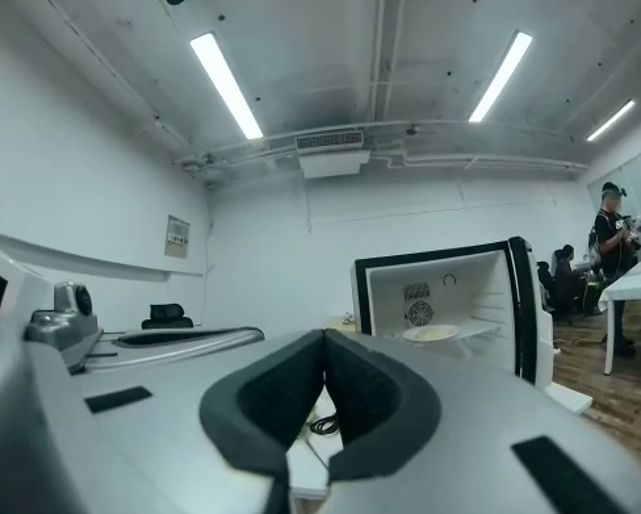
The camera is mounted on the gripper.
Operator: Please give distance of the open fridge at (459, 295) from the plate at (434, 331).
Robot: 19 centimetres
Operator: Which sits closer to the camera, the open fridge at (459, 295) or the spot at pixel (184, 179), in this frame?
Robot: the open fridge at (459, 295)
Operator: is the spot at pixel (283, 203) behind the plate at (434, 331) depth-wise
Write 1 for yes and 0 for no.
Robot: 1
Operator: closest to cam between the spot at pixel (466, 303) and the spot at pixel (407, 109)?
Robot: the spot at pixel (466, 303)
